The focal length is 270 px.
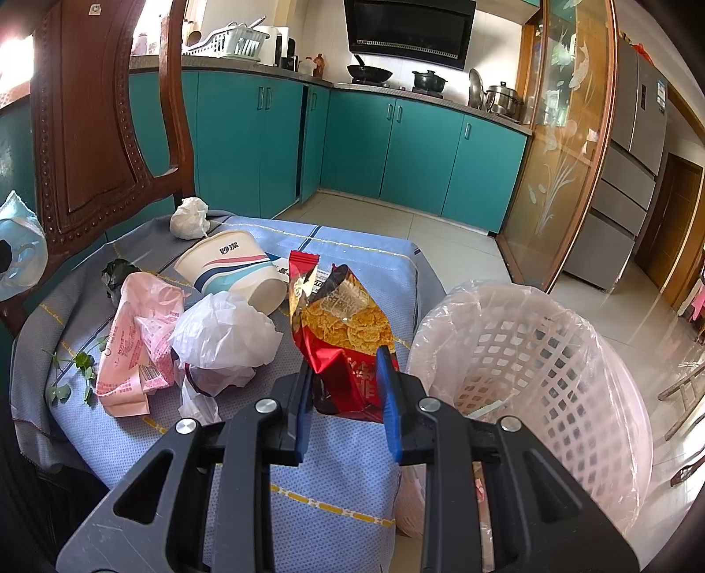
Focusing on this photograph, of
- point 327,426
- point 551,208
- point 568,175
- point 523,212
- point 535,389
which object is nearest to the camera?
point 327,426

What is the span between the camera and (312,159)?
153.9 centimetres

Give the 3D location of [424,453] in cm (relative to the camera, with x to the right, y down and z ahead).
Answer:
(2.1, 4.6, 6.2)

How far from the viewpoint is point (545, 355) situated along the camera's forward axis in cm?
25.5

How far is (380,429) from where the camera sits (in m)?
0.172

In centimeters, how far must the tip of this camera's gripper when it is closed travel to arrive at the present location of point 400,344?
12.3

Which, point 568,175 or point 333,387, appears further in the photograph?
point 568,175

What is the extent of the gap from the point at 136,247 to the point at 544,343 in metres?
0.577

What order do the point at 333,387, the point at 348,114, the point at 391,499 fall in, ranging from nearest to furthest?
the point at 333,387 < the point at 391,499 < the point at 348,114

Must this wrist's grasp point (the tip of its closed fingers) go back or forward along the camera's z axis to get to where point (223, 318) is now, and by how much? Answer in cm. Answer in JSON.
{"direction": "forward", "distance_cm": 2.8}

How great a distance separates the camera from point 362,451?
0.157 metres

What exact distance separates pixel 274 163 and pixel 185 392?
123.7cm

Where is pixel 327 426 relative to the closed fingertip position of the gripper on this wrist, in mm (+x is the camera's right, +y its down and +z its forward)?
(-16, 61, 42)

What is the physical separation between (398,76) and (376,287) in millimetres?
2066

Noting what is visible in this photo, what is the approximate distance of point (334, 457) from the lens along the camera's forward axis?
0.152m

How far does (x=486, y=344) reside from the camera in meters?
0.260

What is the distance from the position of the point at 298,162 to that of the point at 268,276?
1.377 meters

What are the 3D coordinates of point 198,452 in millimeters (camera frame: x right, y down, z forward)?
(-42, 47, 57)

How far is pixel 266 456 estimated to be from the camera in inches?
2.49

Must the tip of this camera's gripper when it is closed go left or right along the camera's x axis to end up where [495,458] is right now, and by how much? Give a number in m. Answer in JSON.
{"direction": "right", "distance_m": 0.041}

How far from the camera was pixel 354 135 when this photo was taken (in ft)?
5.078

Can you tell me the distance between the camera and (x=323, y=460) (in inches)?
5.87

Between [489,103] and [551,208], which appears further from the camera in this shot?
[489,103]

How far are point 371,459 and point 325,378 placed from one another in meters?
0.098

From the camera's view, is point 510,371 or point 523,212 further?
point 523,212

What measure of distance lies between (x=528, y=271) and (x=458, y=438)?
135.7cm

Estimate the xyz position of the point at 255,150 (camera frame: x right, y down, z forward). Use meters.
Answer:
(-0.390, -0.565, 0.984)
